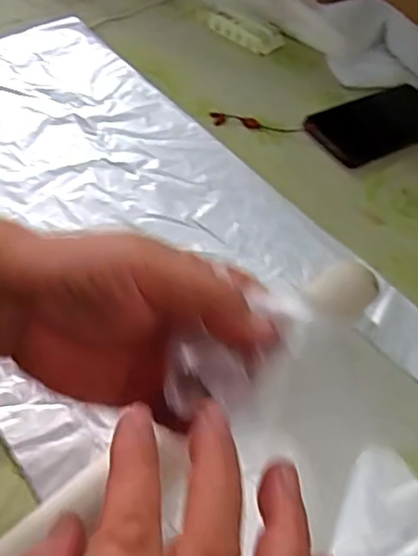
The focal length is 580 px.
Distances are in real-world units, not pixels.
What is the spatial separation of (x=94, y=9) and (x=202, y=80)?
18.7 centimetres

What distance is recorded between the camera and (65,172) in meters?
0.512

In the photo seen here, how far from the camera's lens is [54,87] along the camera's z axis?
0.582 metres

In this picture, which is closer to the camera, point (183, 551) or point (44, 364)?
point (183, 551)

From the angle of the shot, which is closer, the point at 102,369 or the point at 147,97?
the point at 102,369

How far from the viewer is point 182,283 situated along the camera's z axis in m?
0.259

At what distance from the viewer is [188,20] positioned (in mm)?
703

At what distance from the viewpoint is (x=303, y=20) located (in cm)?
68.3

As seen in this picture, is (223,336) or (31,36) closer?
(223,336)

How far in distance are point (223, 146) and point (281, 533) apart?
0.408 m

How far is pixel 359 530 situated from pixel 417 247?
25.0cm

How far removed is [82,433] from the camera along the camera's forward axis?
0.381 meters

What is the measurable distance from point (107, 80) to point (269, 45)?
0.208m

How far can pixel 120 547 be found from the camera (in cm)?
20.0

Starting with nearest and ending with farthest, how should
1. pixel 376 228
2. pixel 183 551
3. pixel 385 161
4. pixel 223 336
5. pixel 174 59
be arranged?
pixel 183 551, pixel 223 336, pixel 376 228, pixel 385 161, pixel 174 59

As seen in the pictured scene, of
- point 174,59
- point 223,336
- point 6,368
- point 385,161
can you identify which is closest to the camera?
point 223,336

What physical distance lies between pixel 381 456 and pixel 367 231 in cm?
21.0

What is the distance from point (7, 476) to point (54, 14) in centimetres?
54.3

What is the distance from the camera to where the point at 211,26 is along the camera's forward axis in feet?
2.234

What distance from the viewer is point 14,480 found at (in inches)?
14.22

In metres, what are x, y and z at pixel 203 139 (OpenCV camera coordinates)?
(-0.006, -0.142, 0.572)

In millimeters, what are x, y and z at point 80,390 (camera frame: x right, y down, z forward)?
(-63, 53, 285)

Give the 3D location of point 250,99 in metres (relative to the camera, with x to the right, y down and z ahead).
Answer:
(0.044, -0.191, 0.598)
